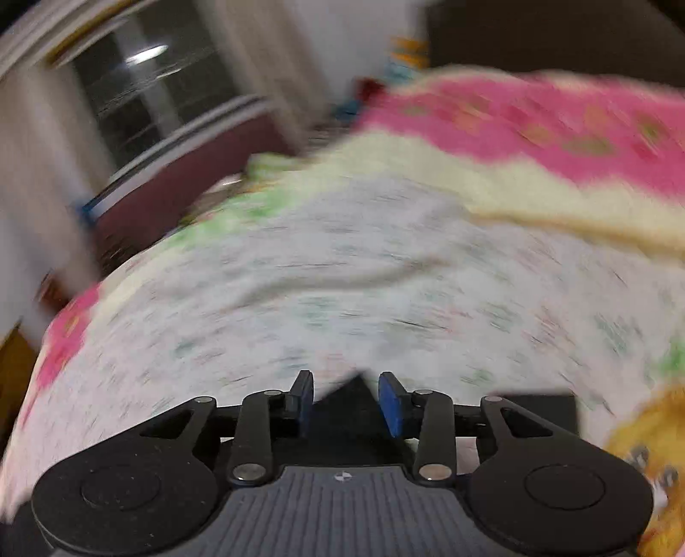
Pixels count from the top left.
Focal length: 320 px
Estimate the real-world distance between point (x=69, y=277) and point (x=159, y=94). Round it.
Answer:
1.5 m.
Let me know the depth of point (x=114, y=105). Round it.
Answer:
1.6 m.
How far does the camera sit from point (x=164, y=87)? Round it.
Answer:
1.7 m.
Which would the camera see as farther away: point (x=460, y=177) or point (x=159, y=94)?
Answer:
Point (x=159, y=94).
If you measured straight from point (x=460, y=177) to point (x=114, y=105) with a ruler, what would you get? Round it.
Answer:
2.5 m.
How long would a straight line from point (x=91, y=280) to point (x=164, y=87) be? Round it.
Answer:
1.5 m.
